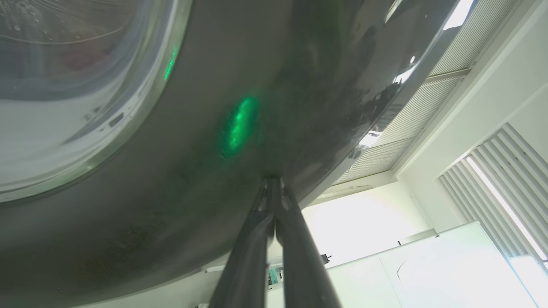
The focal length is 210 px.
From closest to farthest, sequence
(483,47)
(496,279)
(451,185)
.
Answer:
(496,279) → (483,47) → (451,185)

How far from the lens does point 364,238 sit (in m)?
2.487

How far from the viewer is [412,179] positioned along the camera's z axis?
2853 millimetres

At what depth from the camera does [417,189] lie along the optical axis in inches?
109.47

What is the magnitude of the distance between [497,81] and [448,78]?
0.374 m

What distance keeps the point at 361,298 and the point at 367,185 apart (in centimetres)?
221.7

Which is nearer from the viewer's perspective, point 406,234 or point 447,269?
point 447,269

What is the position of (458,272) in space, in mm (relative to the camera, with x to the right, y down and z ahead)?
(1121, 665, 1245)

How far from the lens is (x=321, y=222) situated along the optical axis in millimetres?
2676

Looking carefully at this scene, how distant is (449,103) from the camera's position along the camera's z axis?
2154 millimetres

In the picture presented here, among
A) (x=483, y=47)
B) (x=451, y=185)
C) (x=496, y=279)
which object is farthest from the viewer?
(x=451, y=185)

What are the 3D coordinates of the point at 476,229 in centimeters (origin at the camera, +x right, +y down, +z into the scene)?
(131.6, 42.5, 132.7)

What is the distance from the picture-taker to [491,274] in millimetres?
1242

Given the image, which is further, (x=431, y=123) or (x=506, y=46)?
(x=431, y=123)

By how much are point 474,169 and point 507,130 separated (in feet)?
1.522

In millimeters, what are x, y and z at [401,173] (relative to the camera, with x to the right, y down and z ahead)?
(1814, 113, 3017)

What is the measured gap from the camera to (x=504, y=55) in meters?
1.633

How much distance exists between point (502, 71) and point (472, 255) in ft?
5.354

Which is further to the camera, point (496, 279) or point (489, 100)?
point (489, 100)

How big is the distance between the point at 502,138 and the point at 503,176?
0.345 metres

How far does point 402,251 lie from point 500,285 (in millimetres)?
656

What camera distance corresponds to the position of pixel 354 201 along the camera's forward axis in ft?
9.364

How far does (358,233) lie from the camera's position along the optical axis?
2538 millimetres
